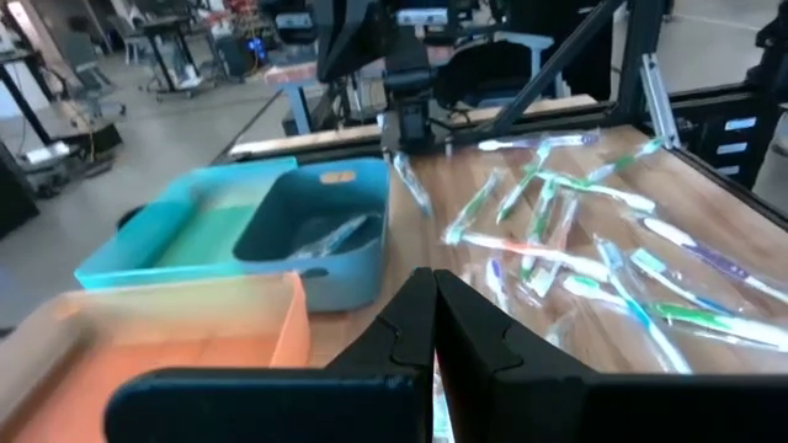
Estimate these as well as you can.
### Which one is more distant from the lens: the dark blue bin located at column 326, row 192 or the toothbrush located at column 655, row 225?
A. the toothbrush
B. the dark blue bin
B.

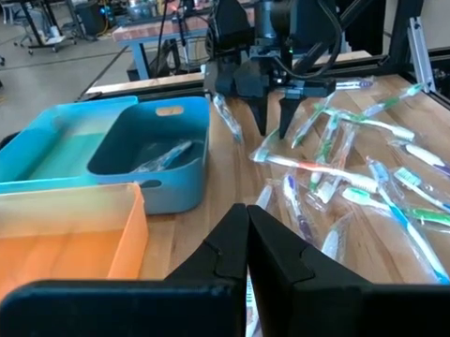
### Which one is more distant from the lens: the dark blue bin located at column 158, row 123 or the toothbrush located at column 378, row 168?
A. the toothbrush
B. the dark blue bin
B.

